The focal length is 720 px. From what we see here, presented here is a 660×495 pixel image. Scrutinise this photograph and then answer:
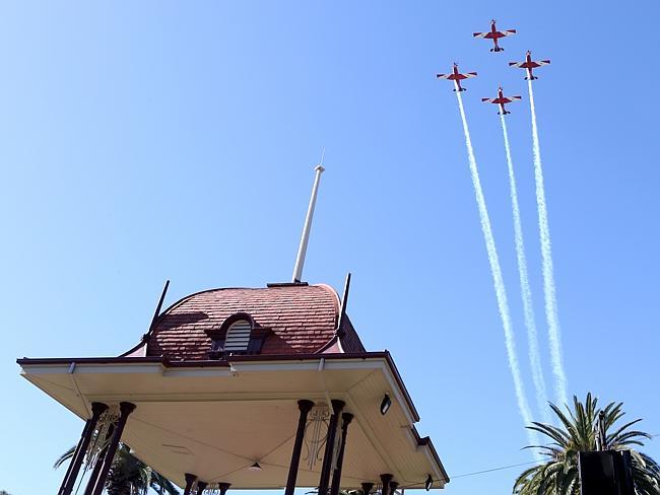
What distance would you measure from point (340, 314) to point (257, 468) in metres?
7.64

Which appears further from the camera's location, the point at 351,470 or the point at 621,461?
the point at 351,470

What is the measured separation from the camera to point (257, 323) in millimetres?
19578

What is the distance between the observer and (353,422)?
18969 mm

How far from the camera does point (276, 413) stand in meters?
19.5

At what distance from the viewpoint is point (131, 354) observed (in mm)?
19641

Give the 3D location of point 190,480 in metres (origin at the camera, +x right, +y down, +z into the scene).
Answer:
(-4.88, 8.15, 25.06)

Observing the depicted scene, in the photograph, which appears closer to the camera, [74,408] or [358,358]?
[358,358]

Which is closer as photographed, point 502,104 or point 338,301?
point 338,301

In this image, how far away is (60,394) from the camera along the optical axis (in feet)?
65.4

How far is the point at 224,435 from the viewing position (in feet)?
70.4

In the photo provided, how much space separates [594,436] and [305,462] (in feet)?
78.2

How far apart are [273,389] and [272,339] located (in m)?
1.37

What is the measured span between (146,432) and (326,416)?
22.5 feet

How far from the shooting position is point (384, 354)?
54.0 feet

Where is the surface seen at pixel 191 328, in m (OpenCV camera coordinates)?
(-3.94, 2.29, 20.34)

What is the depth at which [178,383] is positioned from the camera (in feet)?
61.5

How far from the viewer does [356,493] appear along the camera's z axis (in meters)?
40.2

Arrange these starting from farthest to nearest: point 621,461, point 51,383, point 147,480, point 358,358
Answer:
point 147,480 > point 51,383 > point 358,358 > point 621,461

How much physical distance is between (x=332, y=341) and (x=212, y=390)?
357cm

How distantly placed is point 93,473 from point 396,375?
8.65m

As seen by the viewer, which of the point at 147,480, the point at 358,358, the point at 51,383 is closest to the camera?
the point at 358,358

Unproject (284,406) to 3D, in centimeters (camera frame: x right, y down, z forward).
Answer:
(-119, 419, 1891)
